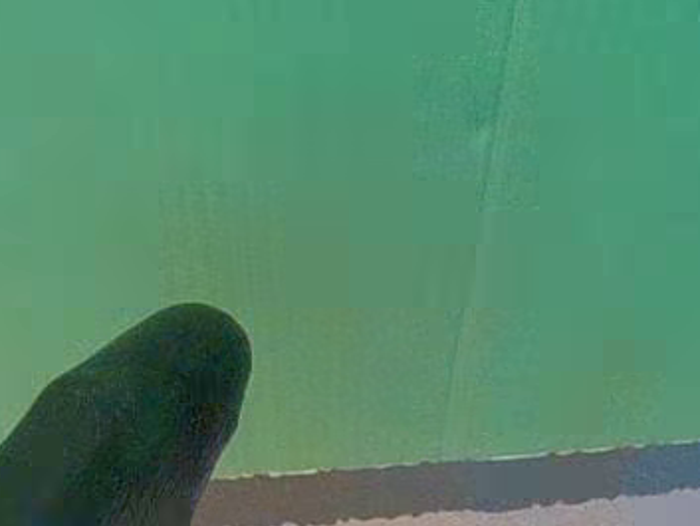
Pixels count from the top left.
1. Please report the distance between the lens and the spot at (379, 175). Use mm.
131mm
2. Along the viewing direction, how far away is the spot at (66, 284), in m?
0.138m
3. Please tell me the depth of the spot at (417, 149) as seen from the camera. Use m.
0.130m
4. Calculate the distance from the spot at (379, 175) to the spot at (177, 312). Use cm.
4.4cm
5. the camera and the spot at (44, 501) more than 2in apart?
Yes
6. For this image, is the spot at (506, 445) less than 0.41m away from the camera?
Yes
